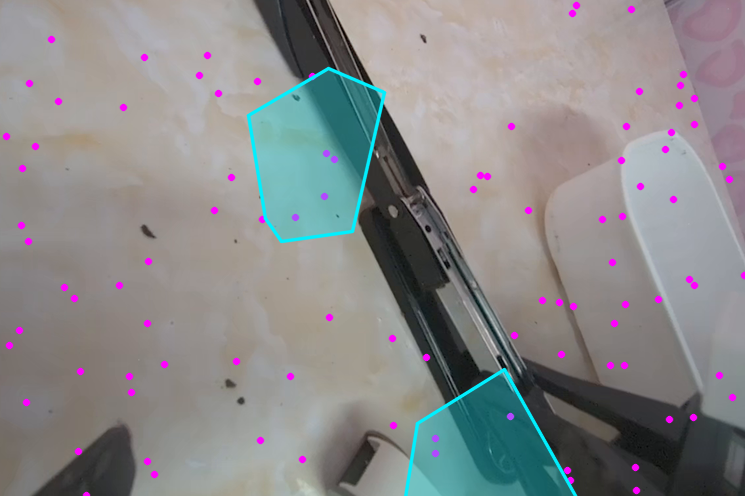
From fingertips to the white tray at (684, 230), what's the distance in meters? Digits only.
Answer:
0.397
